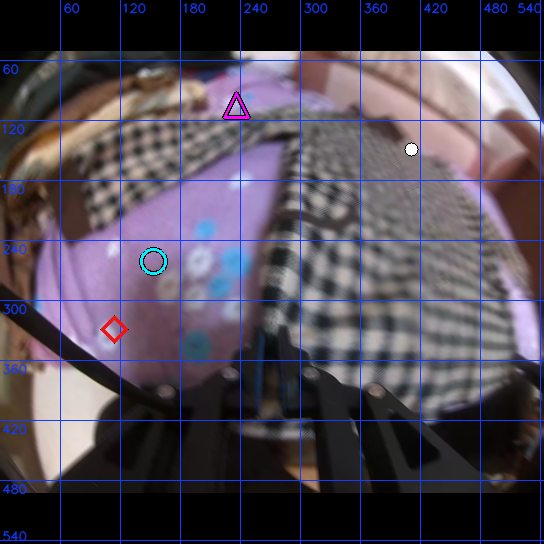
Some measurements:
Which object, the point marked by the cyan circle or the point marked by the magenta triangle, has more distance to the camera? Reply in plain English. The point marked by the magenta triangle lies farther out.
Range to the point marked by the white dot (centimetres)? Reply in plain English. 37 cm, roughly.
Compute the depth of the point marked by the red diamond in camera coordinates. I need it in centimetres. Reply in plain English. The point marked by the red diamond sits about 14 cm away.
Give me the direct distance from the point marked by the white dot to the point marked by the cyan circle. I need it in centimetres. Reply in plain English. Roughly 60 cm in a straight line.
